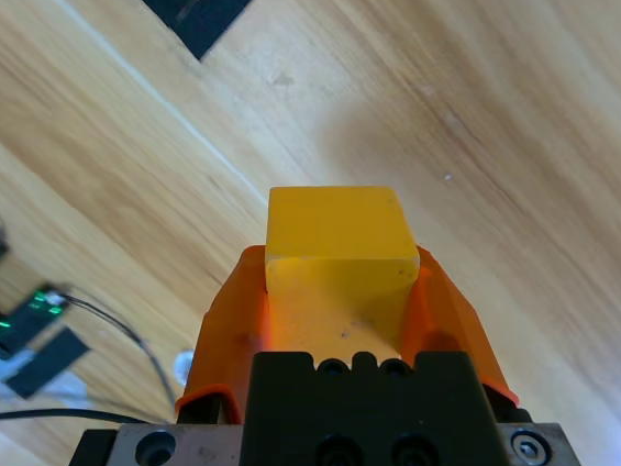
The spot at pixel x=22, y=242 closer than 10cm to the lens? Yes or no?
no
If you measured from the camera, would the spot at pixel x=31, y=202 or the spot at pixel x=226, y=362 be closer?
the spot at pixel x=226, y=362
Estimate the distance between the camera and the spot at pixel x=310, y=145. In cm, please.
22.5cm
What is the distance between the camera and the spot at pixel x=525, y=385, in cm?
27.2cm
What's the depth of the spot at pixel x=484, y=235 in this frame, in cm?
23.4cm
Can you measure the spot at pixel x=31, y=202 to the spot at pixel x=525, y=385, in cm?
32.8cm
Let me know the depth of the spot at pixel x=557, y=339. In cm, please.
25.5cm
